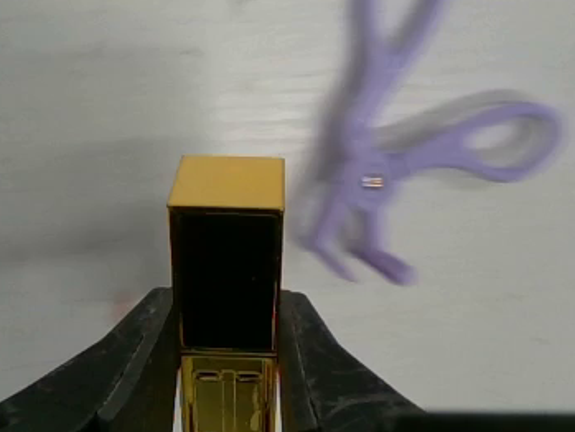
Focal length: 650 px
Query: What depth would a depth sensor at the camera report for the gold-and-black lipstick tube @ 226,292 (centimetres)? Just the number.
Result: 13.5
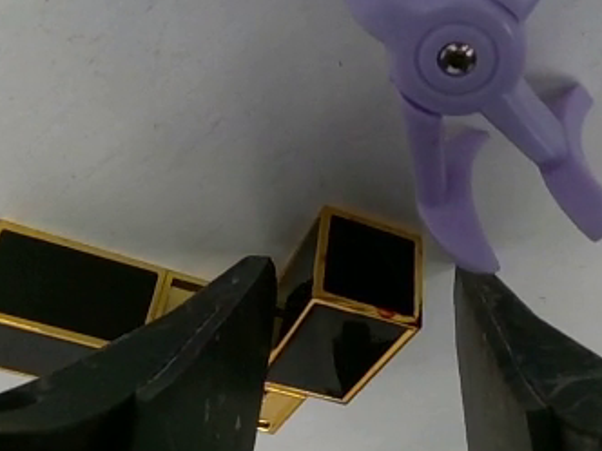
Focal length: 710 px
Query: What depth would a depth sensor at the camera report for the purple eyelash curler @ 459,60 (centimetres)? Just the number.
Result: 9.4
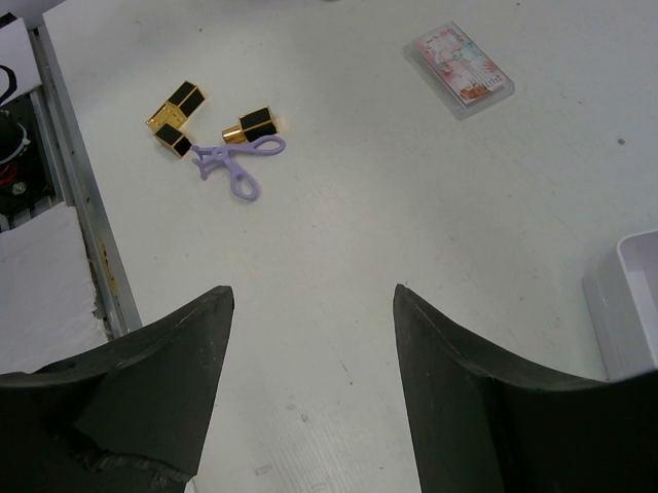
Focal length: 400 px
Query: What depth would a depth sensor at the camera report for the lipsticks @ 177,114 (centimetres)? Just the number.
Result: 48.2
